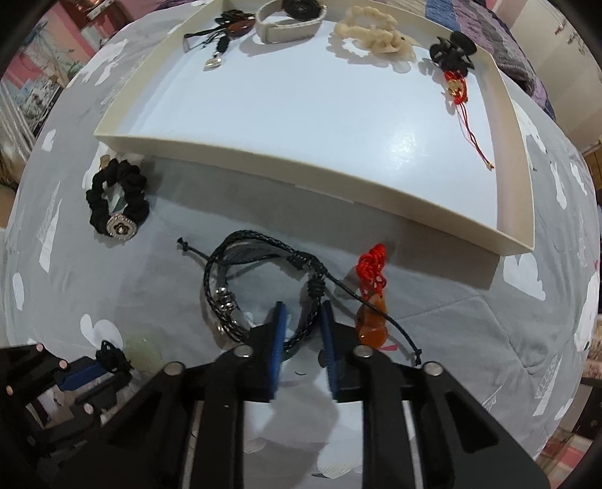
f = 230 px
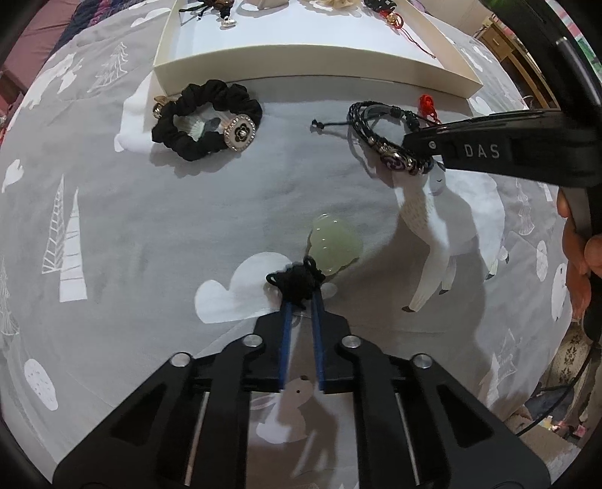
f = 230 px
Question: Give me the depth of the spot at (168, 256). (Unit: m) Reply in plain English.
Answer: The spot at (168, 256) lies at roughly 0.119 m from the camera.

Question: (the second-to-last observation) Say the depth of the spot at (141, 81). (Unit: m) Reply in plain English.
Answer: In camera coordinates, the spot at (141, 81) has a depth of 0.146 m.

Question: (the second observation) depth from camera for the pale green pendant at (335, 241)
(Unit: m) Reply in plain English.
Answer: The distance between the lens and the pale green pendant at (335, 241) is 0.134 m.

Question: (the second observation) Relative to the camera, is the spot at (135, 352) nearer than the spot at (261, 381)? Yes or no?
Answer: no

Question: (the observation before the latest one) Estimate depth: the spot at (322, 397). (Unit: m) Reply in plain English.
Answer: Relative to the camera, the spot at (322, 397) sits at a depth of 0.118 m.

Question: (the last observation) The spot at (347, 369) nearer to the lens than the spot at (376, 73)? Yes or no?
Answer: yes

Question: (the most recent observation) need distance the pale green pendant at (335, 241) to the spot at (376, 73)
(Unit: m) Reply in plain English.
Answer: The segment joining the pale green pendant at (335, 241) and the spot at (376, 73) has a length of 0.154 m.

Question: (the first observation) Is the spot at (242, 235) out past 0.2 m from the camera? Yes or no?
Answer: no

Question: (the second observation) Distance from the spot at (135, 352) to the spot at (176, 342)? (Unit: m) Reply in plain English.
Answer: The actual distance between the spot at (176, 342) and the spot at (135, 352) is close to 0.033 m.

